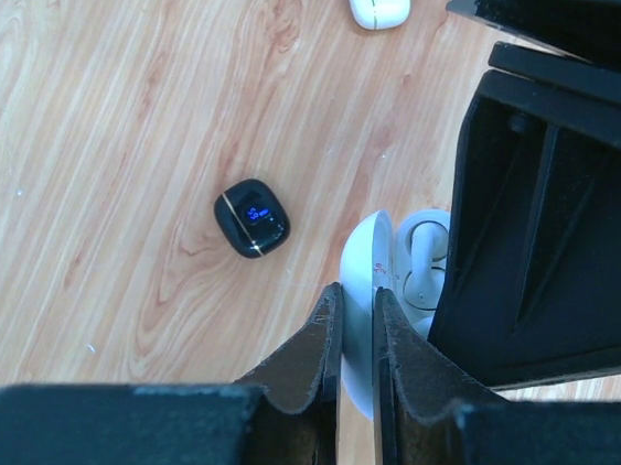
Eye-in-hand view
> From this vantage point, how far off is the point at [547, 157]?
The point at [547, 157] lies at roughly 80 millimetres from the camera.
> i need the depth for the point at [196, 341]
The camera's distance to the point at [196, 341] comes out to 351 millimetres.
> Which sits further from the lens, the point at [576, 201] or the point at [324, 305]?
Of the point at [324, 305] and the point at [576, 201], the one farther from the camera is the point at [324, 305].
